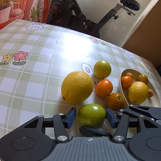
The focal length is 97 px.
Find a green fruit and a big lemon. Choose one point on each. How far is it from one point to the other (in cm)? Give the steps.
Green fruit: at (92, 115), depth ≈ 13.3 cm
Big lemon: at (77, 87), depth ≈ 14.9 cm
Gap in the image plane ≈ 4.6 cm
Depth gap = 14.9 - 13.3 = 1.6 cm
Distance = √(gap in the image plane² + depth gap²) = √(4.6² + 1.6²) = 4.9 cm
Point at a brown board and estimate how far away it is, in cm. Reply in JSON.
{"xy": [157, 32], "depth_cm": 44.5}
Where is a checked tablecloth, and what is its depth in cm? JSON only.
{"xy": [34, 83], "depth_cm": 17.0}
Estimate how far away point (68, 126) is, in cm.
9.8
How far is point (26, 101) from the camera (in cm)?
14.6
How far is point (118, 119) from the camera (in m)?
0.105
